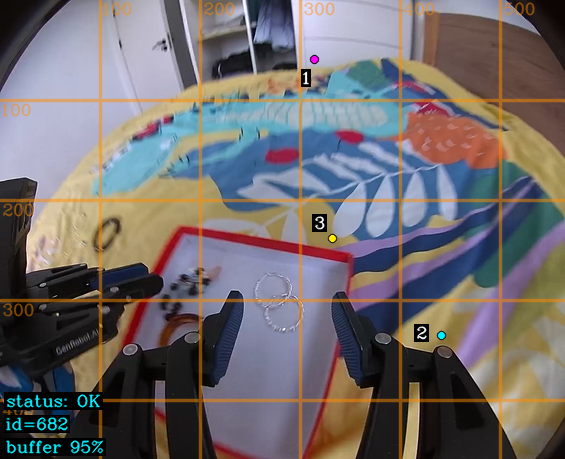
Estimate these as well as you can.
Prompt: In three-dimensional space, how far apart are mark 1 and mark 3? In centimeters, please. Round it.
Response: 133cm.

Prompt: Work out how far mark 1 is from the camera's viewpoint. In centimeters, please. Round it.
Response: 98cm.

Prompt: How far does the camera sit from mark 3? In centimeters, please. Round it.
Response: 25cm.

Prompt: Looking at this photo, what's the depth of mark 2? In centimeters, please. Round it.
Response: 16cm.

